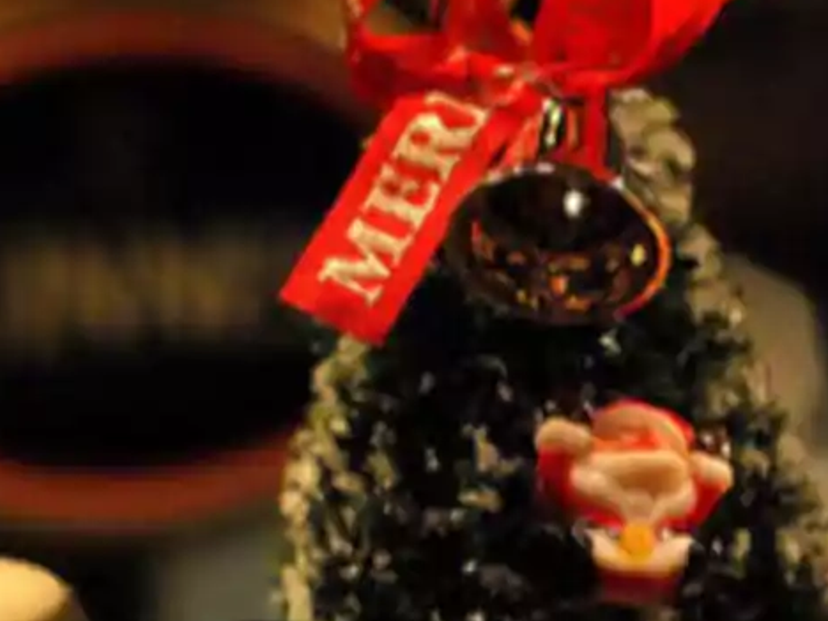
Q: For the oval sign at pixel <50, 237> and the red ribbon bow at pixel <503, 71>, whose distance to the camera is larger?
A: The oval sign is the farther one.
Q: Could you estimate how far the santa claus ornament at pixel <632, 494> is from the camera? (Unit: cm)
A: It's about 39.7 centimetres away.
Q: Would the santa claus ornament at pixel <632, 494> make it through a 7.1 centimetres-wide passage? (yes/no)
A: yes
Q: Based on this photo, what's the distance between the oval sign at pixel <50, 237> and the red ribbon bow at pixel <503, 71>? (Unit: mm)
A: The distance is about 115 millimetres.
